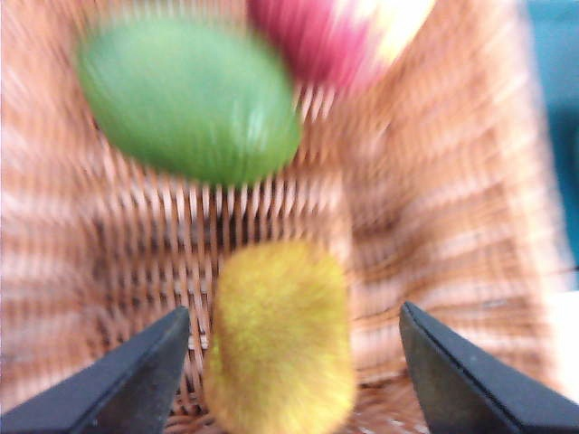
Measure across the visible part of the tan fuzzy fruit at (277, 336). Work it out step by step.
Real span ≈ 5.0 cm
Edge pixels: (212, 336), (349, 336)
Span in the image = 349 - 212 = 137 px
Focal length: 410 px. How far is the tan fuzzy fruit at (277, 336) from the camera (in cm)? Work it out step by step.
Distance = focal length * real span / span in the image = 410 * 5.0 / 137 = 15.0 cm
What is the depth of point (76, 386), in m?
0.079
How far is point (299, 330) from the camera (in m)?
0.140
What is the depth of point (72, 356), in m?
0.151
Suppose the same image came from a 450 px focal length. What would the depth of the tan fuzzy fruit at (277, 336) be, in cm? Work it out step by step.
Distance = focal length * real span / span in the image = 450 * 5.0 / 137 = 16.4 cm
